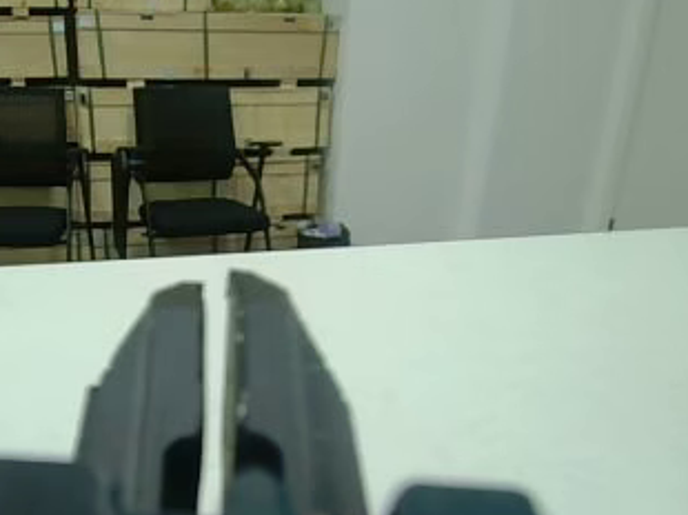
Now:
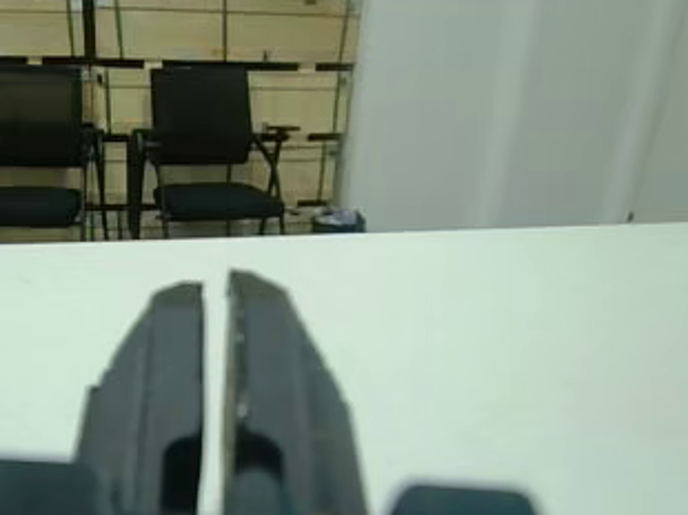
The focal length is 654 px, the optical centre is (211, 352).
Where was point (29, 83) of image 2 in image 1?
[13, 104]
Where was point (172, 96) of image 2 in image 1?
[155, 114]
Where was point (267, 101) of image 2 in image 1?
[249, 117]
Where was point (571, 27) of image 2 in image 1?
[546, 39]
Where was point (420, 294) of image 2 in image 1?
[398, 306]
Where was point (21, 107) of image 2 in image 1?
[4, 128]
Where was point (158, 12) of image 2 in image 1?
[140, 32]
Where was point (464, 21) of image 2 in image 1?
[441, 34]
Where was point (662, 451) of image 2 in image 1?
[636, 458]
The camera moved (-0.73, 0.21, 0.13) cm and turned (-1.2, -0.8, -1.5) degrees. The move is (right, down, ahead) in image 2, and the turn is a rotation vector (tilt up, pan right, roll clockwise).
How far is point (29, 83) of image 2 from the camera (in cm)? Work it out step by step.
In image 1: (13, 104)
Lens distortion: small
Without the rotation = (13, 104) rotated by (1.2, 0.8, 1.5) degrees = (28, 84)
Shift in x = 28 - 29 = -1 px, too small to triangulate
Depth by eye: about 234.1 cm
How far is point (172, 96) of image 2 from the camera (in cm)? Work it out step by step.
In image 1: (155, 114)
Lens distortion: small
Without the rotation = (155, 114) rotated by (1.2, 0.8, 1.5) degrees = (170, 97)
Shift in x = 170 - 172 = -2 px, too small to triangulate
Depth by eye: about 239.9 cm
